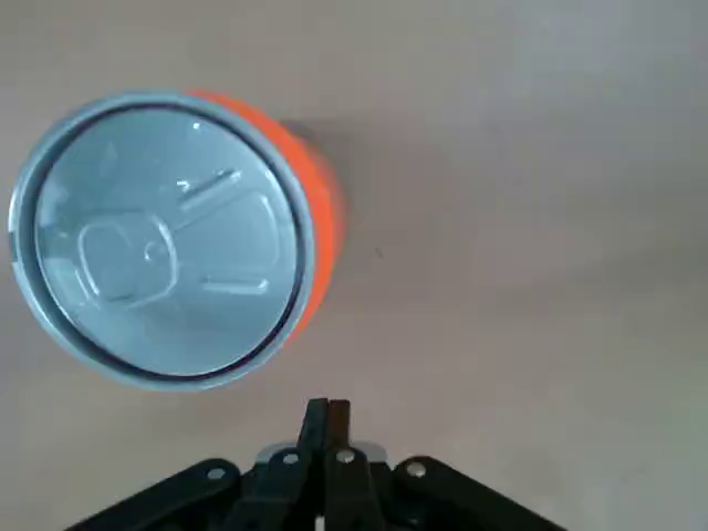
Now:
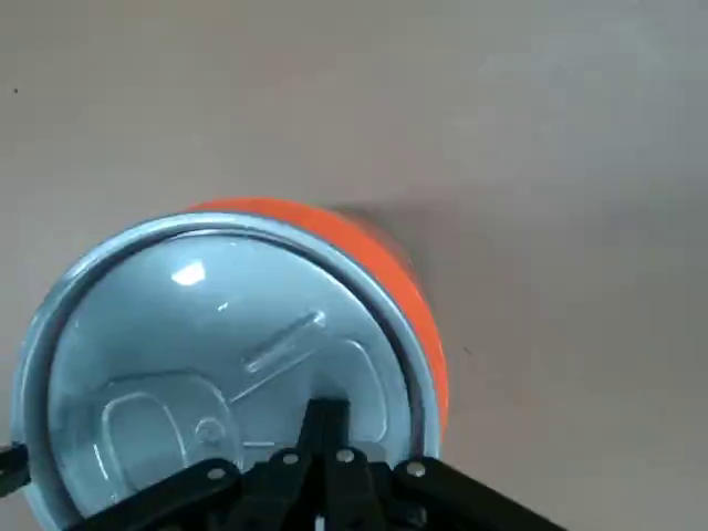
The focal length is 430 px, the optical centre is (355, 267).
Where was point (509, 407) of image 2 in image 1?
[412, 295]
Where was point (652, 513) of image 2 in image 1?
[511, 379]
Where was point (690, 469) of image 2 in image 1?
[542, 346]
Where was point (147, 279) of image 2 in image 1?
[122, 126]
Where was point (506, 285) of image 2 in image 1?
[416, 195]
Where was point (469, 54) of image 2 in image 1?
out of view
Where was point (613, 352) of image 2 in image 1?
[495, 254]
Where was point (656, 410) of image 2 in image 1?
[522, 302]
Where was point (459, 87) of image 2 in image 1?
[389, 21]
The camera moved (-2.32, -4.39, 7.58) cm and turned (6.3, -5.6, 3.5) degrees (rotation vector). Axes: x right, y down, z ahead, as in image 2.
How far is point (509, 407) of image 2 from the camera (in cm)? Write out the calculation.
Match in image 1: (412, 295)
Lens distortion: small
Without the rotation = (412, 295) rotated by (-6.3, 5.6, -3.5) degrees = (460, 339)
Disparity in y = 339 − 407 = -68 px
Pixels from centre = 339 − 267 = 72 px
Depth = (focal length × move down − pixels from centre × move ahead) ÷ disparity = (430 × (-4.39) − 72 × 7.58) ÷ (-68) = (-1887.7 − 545.76) ÷ (-68) = -2433.46 ÷ (-68) = 35.8 cm
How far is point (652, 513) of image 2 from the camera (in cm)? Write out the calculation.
Match in image 1: (511, 379)
Lens distortion: small
Without the rotation = (511, 379) rotated by (-6.3, 5.6, -3.5) degrees = (576, 425)
Disparity in y = 425 − 513 = -88 px
Pixels from centre = 425 − 267 = 158 px
Depth = (focal length × move down − pixels from centre × move ahead) ÷ disparity = (430 × (-4.39) − 158 × 7.58) ÷ (-88) = (-1887.7 − 1197.64) ÷ (-88) = -3085.34 ÷ (-88) = 35.1 cm
